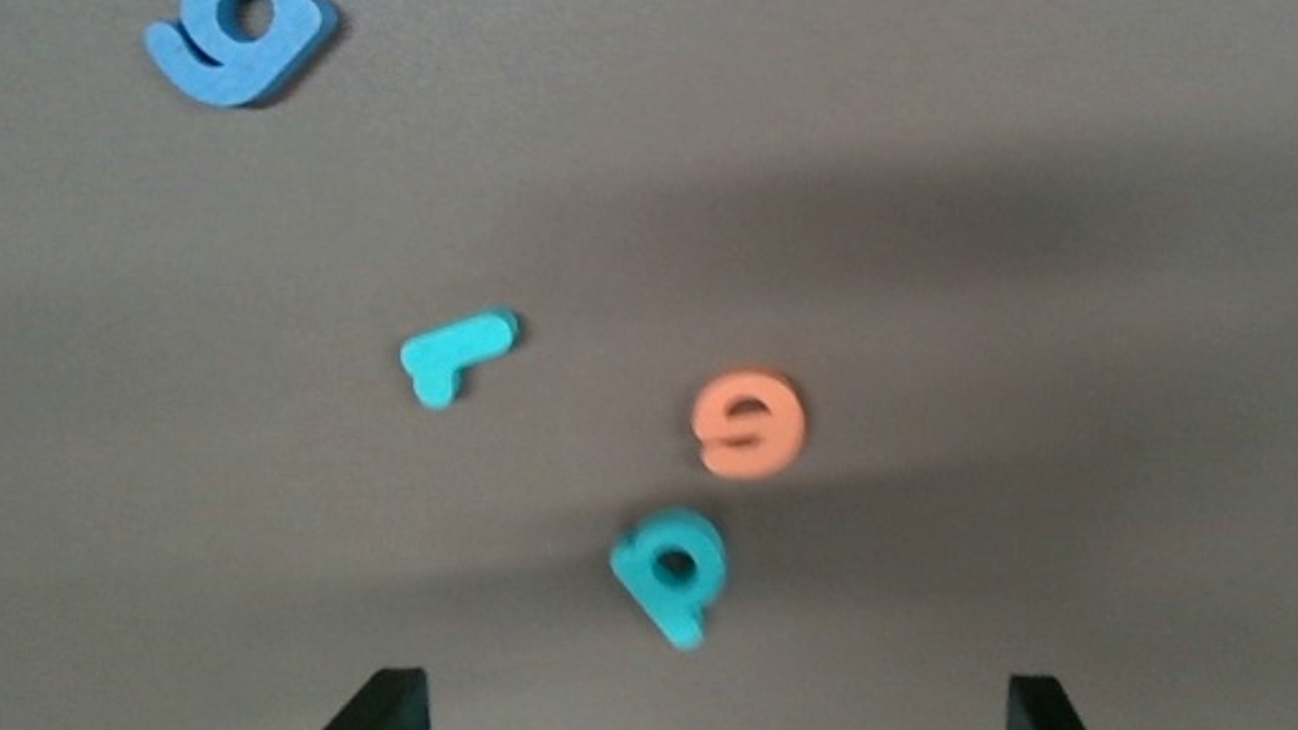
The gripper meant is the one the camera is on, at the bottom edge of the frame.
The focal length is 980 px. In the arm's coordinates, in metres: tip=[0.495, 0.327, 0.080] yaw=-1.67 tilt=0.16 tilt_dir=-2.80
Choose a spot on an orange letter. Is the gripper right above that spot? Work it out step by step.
Orange letter: at (749, 419)
Spot straight below the gripper: (721, 497)
Error right in the picture: about 0.008 m
Error up in the picture: about 0.023 m
Picture right, in the arm's axes = (cos(yaw), sin(yaw)) = (cos(-1.67), sin(-1.67)) = (-0.099, -0.995)
Picture up, in the arm's axes = (-sin(yaw), cos(yaw)) = (0.995, -0.099)
Move = error right * picture right + error up * picture up = 0.008 * (-0.099, -0.995) + 0.023 * (0.995, -0.099) = (0.022, -0.010) m
New position = tip + move = (0.495, 0.327) + (0.022, -0.010) = (0.517, 0.317) m
Length of the move = sqrt(0.022^2 + (-0.010)^2) = 0.024 m
Lined up (within 0.02 m)? 0.024 >= 0.02, so no
